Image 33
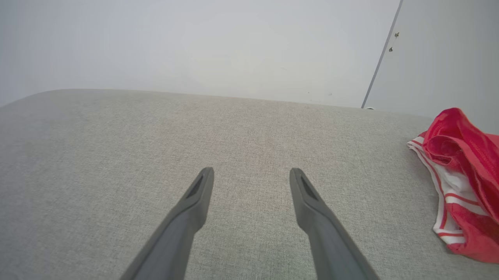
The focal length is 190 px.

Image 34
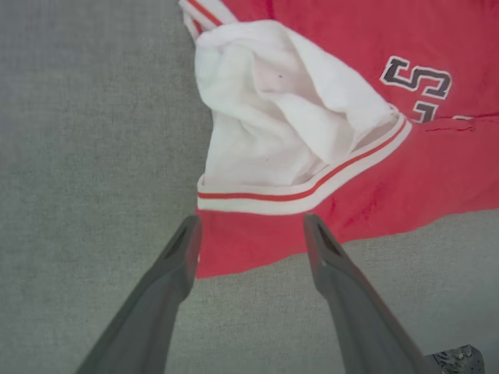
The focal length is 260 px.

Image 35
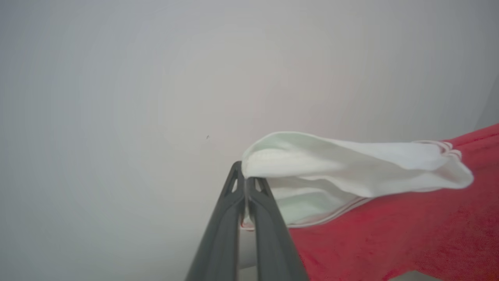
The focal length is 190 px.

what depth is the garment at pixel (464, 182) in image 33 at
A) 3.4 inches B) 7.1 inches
B
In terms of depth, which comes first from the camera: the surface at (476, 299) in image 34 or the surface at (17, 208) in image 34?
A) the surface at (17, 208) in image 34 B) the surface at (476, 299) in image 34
A
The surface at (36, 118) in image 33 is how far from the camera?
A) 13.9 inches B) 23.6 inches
A
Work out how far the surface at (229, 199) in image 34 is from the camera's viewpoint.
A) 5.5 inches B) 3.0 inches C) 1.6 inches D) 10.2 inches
A
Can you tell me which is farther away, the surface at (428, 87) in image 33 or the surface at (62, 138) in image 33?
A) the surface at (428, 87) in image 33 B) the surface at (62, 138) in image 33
A
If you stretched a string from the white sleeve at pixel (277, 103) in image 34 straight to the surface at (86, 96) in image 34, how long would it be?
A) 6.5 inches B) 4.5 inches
B
